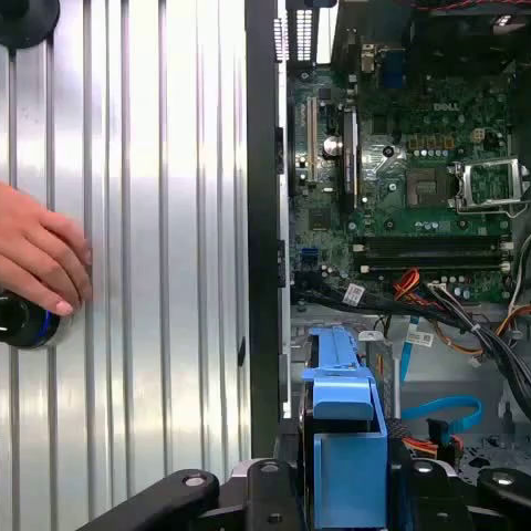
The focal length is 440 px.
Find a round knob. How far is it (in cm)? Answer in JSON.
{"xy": [14, 321], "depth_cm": 40.4}
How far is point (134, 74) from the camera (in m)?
0.461
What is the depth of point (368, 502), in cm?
12.4
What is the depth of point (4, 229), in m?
0.402
